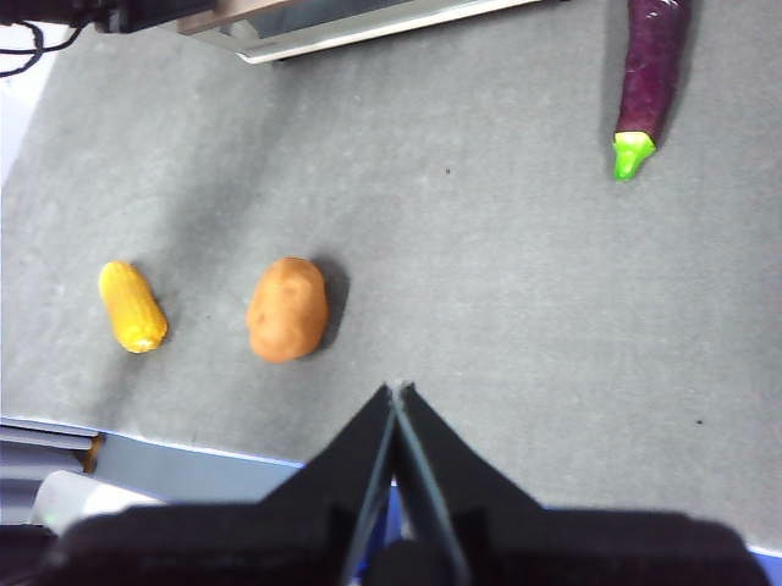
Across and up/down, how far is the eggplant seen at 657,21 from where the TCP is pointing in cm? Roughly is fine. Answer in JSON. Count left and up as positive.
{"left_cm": -18, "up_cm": 11}

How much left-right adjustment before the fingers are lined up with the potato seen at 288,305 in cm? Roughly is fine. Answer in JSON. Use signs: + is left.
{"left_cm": 9}

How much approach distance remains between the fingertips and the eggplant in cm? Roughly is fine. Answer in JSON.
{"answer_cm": 30}

